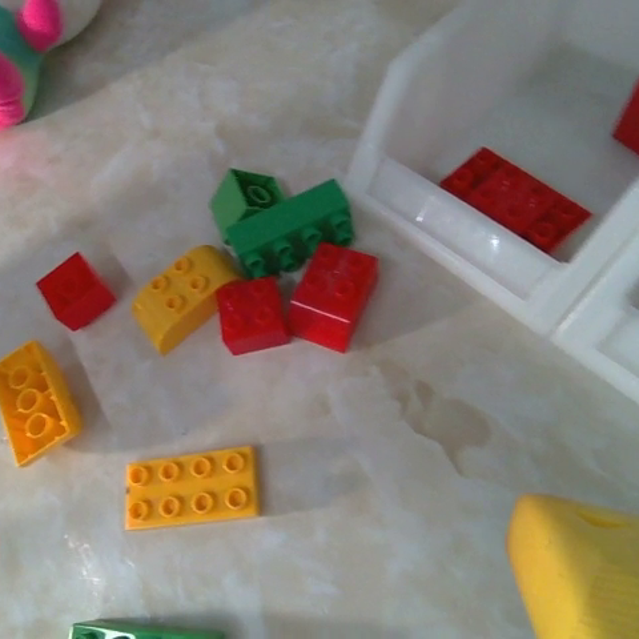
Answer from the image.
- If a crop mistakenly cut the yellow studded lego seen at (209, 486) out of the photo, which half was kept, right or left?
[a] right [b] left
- [a]
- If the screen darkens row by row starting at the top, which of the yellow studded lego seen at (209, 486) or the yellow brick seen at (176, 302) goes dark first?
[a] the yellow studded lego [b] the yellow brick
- [b]
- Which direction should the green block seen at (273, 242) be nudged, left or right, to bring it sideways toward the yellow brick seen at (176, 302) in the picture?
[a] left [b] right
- [a]
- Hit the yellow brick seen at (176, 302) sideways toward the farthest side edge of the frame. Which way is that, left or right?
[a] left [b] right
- [b]
